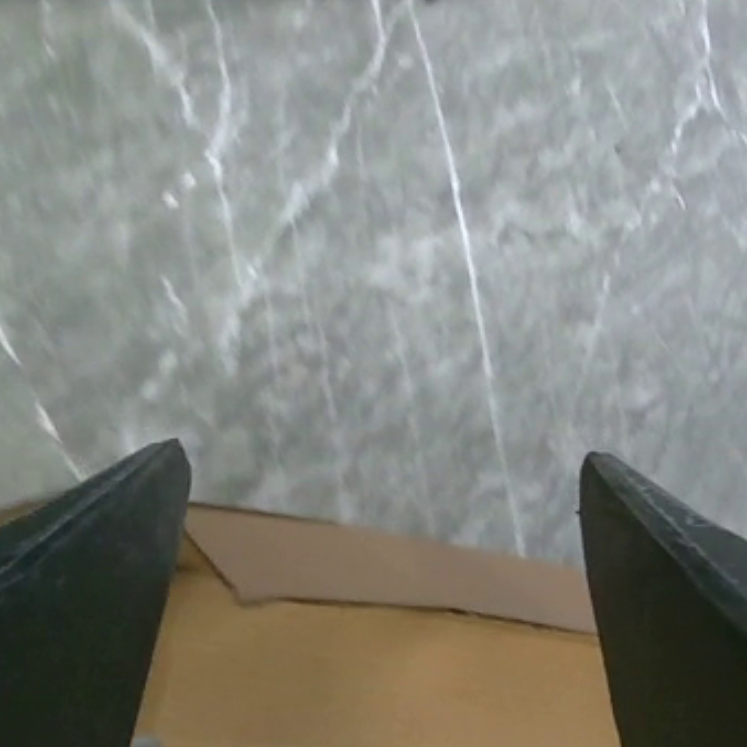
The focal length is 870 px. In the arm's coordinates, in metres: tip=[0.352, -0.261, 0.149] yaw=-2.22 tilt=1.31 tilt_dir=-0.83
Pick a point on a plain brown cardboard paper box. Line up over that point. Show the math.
Plain brown cardboard paper box: at (375, 706)
Going straight down, the gripper lands at: (137, 557)
Offset right in the image ≈ 0.085 m
Offset up in the image ≈ -0.040 m
Image right, in the arm's axes = (cos(yaw), sin(yaw)) = (cos(-2.22), sin(-2.22)) = (-0.605, -0.797)
Image up, in the arm's axes = (-sin(yaw), cos(yaw)) = (0.797, -0.605)
Move = offset right · image right + offset up · image up = 0.085 · (-0.605, -0.797) + (-0.040) · (0.797, -0.605) = (-0.083, -0.044) m
Goal = tip + move = (0.352, -0.261) + (-0.083, -0.044) = (0.269, -0.305) m
Length of the move = √((-0.083)² + (-0.044)²) = 0.094 m
Lined up before the move (within 0.02 m)? 0.094 ≥ 0.02, so no
